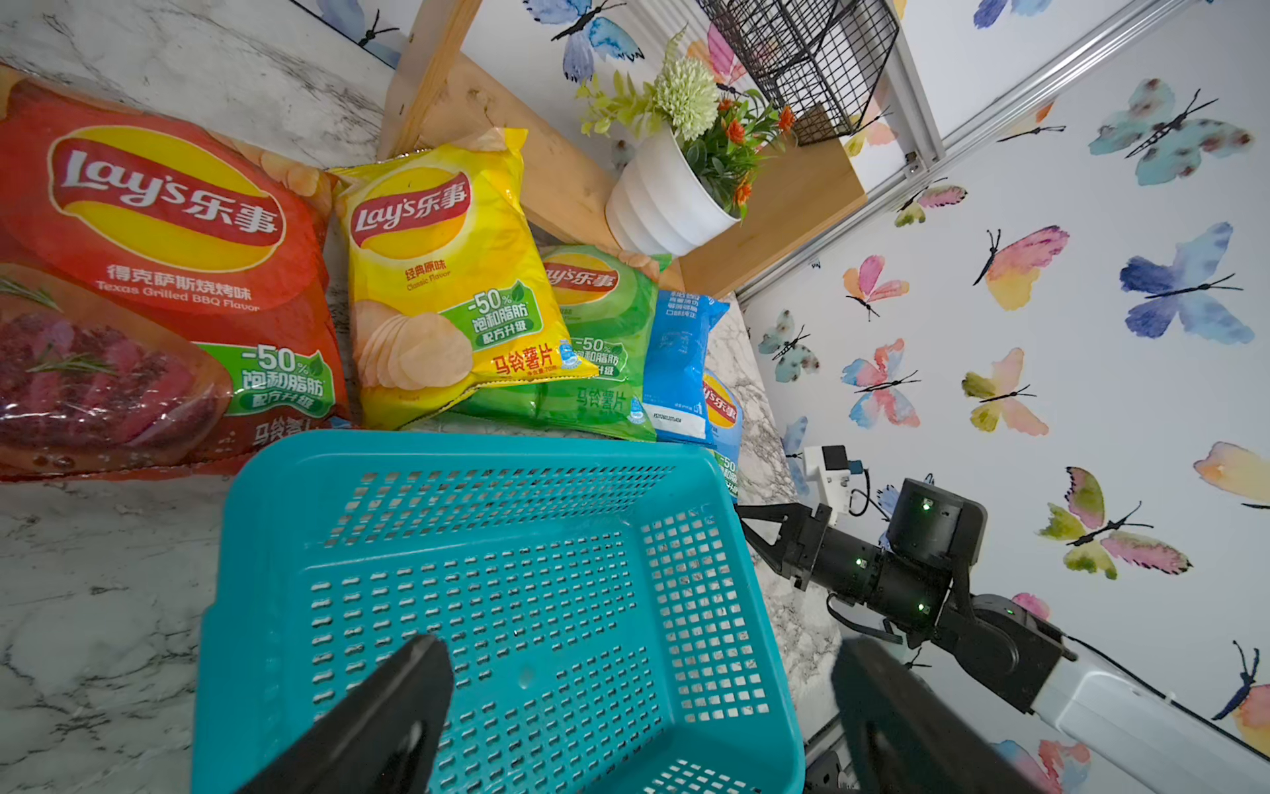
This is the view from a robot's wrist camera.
To pick up the white flower pot seen at (663,213), how wide is it across (centimetres)? Leave out the unit.
Answer: 10.6
